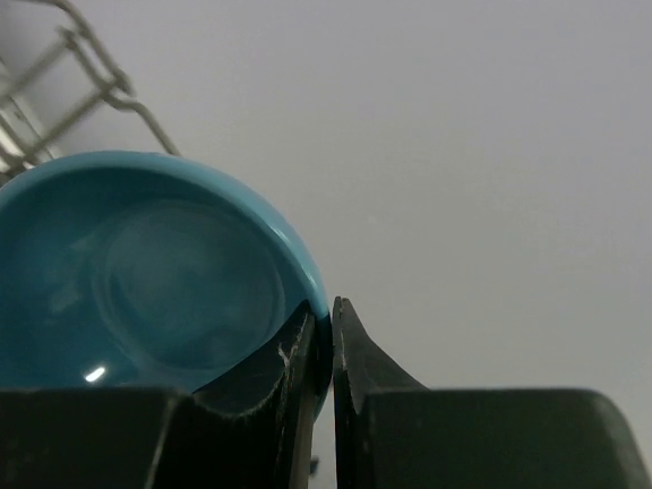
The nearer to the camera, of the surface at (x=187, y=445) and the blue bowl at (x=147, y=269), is the surface at (x=187, y=445).
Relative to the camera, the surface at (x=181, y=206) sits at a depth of 16 cm.
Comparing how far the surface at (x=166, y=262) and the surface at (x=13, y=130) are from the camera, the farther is the surface at (x=13, y=130).
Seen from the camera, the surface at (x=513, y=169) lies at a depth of 32 cm.
